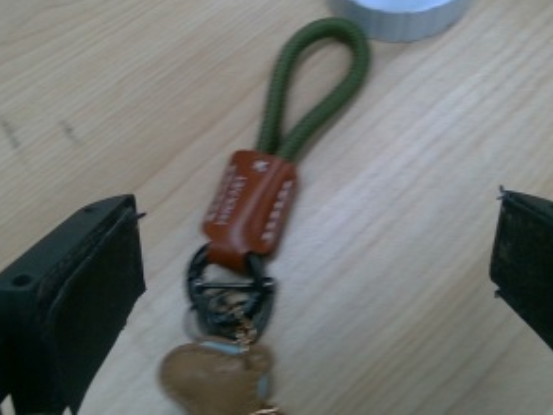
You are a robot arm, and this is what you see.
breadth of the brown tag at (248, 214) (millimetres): 25
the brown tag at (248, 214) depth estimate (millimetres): 131
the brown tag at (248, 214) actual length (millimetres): 38
